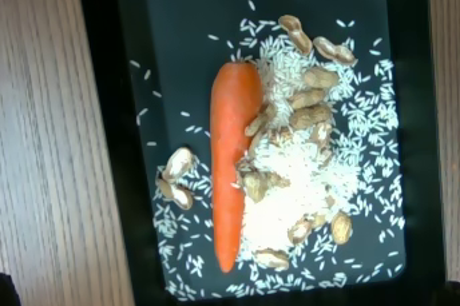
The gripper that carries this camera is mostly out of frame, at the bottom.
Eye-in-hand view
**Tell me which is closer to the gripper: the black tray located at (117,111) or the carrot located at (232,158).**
The carrot.

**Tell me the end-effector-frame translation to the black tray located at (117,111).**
Left 7.1 cm, down 3.2 cm, forward 19.3 cm.

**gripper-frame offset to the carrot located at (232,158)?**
Right 0.4 cm, down 5.0 cm, forward 16.2 cm.

